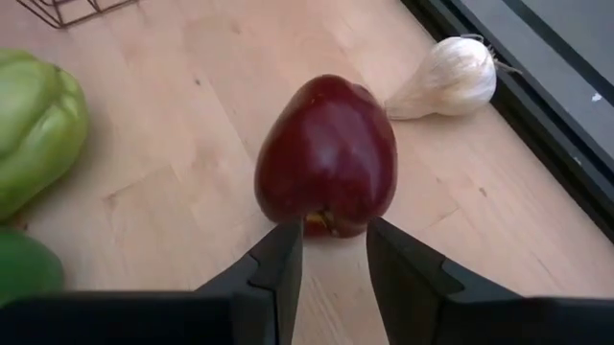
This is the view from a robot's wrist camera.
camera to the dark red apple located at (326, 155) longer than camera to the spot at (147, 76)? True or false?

false

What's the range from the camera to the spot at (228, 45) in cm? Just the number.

23.2

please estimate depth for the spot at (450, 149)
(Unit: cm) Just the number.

20.1

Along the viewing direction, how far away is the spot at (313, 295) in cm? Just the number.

17.3

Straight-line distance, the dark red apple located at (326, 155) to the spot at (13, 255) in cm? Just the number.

14.3

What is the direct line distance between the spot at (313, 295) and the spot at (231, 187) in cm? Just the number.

8.1

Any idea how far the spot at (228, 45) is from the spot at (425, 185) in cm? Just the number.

17.2

